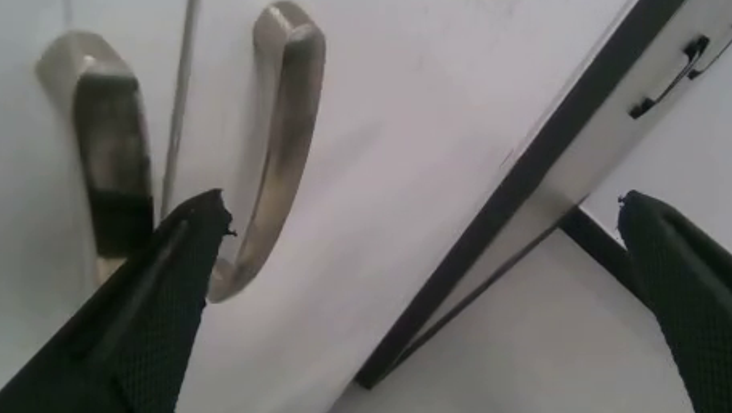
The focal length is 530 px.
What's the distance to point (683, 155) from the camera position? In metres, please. About 1.059m
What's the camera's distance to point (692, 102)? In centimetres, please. About 100.7cm
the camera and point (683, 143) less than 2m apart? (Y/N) Y
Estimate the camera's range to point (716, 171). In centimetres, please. About 103.0cm
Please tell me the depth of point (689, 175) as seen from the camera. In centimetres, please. About 106.5cm
